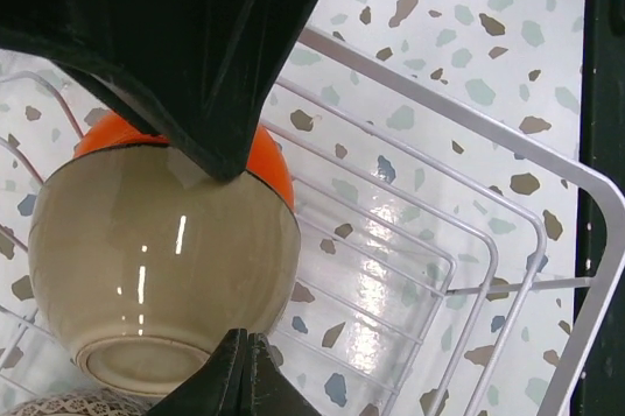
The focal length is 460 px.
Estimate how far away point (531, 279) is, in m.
0.192
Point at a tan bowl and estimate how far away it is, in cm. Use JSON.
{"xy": [155, 258], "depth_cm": 14.3}
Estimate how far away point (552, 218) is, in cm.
28.1
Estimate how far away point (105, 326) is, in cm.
14.5
